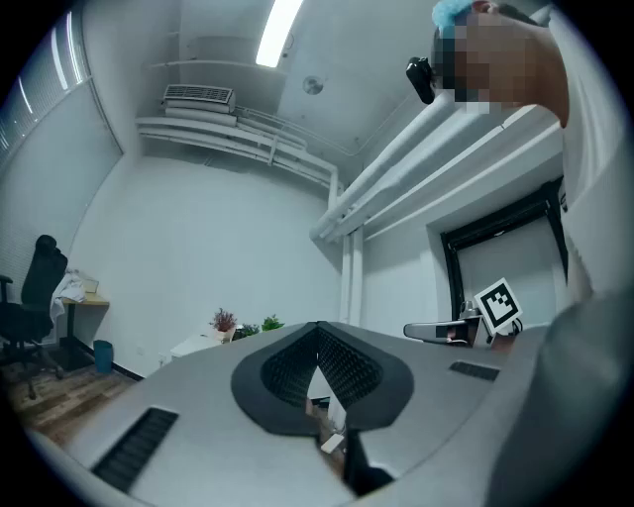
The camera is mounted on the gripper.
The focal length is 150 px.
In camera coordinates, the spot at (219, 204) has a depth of one hundred forty-eight centimetres.
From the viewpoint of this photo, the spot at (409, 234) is one hundred seventeen centimetres away.
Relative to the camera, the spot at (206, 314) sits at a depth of one hundred fourteen centimetres.
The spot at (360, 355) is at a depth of seven centimetres.
